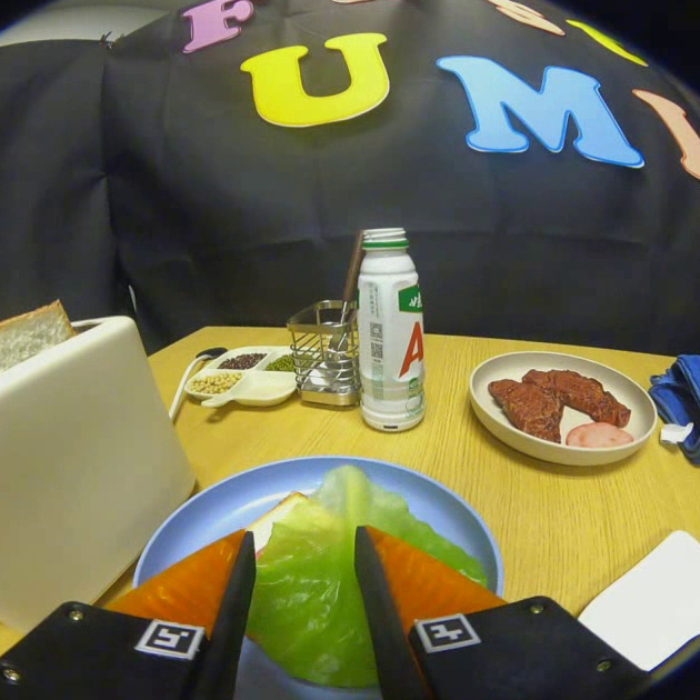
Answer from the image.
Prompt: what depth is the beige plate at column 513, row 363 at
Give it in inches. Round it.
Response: Approx. 15 inches

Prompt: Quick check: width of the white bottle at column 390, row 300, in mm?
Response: Approx. 56 millimetres

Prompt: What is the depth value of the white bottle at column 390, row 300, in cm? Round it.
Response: Approx. 28 centimetres

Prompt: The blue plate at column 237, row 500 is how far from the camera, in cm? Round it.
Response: Approx. 25 centimetres

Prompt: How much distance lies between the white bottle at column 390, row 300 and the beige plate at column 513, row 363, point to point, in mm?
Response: Approx. 222 millimetres

